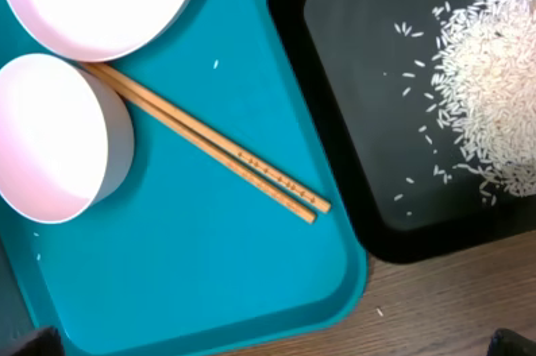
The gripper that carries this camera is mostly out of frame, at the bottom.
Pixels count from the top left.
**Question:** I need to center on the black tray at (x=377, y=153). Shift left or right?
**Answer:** Right.

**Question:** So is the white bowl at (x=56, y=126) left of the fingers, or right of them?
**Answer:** Left.

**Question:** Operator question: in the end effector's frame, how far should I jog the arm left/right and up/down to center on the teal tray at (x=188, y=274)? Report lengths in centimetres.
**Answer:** 6.7 centimeters left / 12.9 centimeters down.

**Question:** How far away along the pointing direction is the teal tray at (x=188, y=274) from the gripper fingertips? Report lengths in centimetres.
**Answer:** Roughly 21.1 centimeters.

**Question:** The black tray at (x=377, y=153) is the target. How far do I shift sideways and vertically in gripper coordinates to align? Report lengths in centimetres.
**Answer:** 6.5 centimeters right / 2.3 centimeters down.

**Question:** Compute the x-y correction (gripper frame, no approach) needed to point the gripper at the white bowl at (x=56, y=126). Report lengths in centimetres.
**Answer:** 17.5 centimeters left / 2.6 centimeters down.

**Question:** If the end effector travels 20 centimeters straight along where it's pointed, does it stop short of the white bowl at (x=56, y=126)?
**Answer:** Yep.

